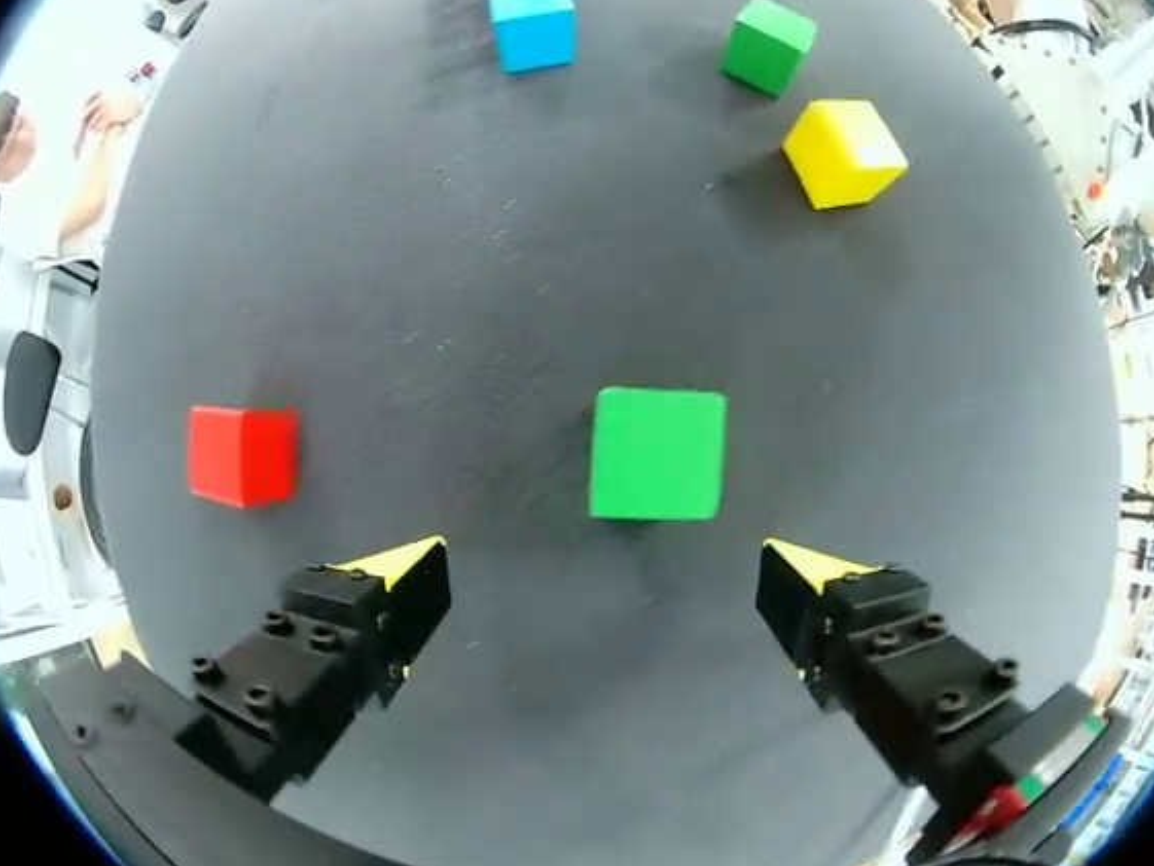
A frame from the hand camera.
### Turned a quarter turn clockwise, would the green cube at pixel x=657, y=439 sit above the red cube at pixel x=241, y=449 in the picture? Answer in JSON.
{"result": "no"}

### If an outpainting tool extended the scene outward past the green cube at pixel x=657, y=439, away from the red cube at pixel x=241, y=449, which border would grow, left or right? Answer in JSON.
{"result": "right"}

### Someone behind the camera has a finger on the blue cube at pixel x=544, y=29. Should I tell them to slide it left or right to reach the yellow cube at pixel x=840, y=147? Answer in JSON.
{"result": "right"}

### Reading the image from its top edge downward, does the blue cube at pixel x=544, y=29 come before the green cube at pixel x=657, y=439? Answer in JSON.
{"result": "yes"}

### To drag a cursor across this photo from the yellow cube at pixel x=840, y=147 to the blue cube at pixel x=544, y=29, which way would you move the mouse, right or left? Answer in JSON.
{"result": "left"}

